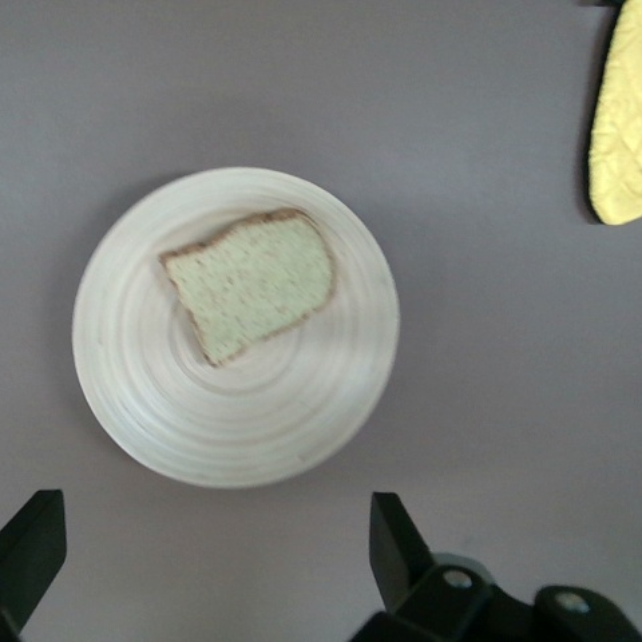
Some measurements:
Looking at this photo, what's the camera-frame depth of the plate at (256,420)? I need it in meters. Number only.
0.521
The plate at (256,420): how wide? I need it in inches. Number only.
12.1
